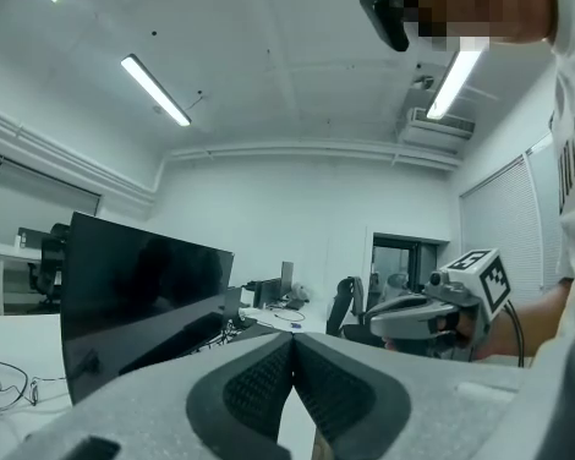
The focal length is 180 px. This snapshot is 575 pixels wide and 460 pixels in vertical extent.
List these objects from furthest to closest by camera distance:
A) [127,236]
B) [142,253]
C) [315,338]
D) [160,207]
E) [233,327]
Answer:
[160,207] → [233,327] → [142,253] → [127,236] → [315,338]

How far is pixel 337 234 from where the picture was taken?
2513 millimetres

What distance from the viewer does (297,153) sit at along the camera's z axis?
2.67 m

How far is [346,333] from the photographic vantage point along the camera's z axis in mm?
1921

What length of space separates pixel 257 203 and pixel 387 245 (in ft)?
6.86

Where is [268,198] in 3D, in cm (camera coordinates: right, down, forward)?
(-29.3, -48.4, 283.1)

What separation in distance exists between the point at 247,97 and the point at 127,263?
2963mm

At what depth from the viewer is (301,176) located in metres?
2.81

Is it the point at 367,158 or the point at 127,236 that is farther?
the point at 367,158

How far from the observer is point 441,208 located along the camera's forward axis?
2.29 metres

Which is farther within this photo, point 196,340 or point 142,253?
point 196,340

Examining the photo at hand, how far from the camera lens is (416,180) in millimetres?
2447

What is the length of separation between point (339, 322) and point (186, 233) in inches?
110.63

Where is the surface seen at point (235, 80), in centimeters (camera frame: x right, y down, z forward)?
(-71.8, -207.5, 213.7)

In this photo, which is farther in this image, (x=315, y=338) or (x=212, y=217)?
(x=212, y=217)

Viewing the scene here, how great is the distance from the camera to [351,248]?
2.43 meters

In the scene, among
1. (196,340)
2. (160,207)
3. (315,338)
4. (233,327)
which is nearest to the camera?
(315,338)

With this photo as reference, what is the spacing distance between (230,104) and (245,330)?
10.134 feet

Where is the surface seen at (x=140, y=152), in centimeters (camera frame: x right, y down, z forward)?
(-268.3, -145.5, 275.8)

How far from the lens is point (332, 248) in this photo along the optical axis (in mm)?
2481

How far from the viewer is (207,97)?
241.0cm

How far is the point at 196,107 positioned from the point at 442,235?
4.30 meters

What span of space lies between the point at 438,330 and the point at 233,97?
3.26 metres
